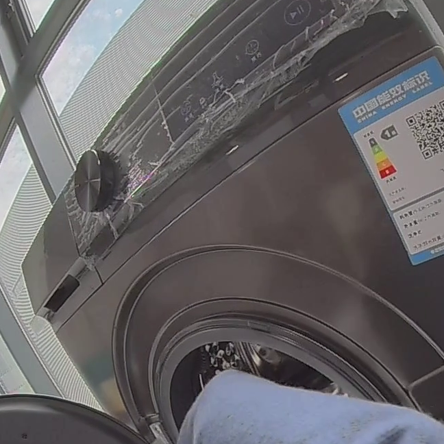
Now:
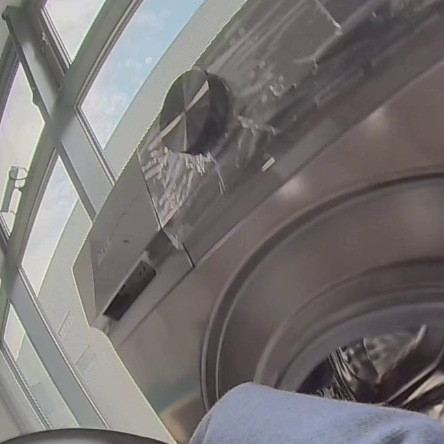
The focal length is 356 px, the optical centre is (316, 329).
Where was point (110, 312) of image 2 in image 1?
[50, 305]
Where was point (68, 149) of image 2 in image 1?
[26, 118]
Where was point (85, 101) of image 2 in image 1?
[47, 70]
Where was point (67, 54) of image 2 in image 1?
[32, 22]
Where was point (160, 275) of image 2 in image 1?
[82, 286]
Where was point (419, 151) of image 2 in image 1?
[227, 232]
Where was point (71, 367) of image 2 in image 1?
[24, 329]
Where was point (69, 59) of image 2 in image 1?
[34, 27]
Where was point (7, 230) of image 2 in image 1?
out of view
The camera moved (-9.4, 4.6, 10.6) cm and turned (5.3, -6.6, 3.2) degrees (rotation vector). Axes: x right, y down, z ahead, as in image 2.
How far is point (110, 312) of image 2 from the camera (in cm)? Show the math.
Same point in image 1: (50, 305)
Lens distortion: too large to triangulate
Depth by eye: about 35.4 cm
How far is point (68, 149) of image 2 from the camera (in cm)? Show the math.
Same point in image 1: (26, 118)
Lens distortion: too large to triangulate
Depth by eye: about 127.0 cm
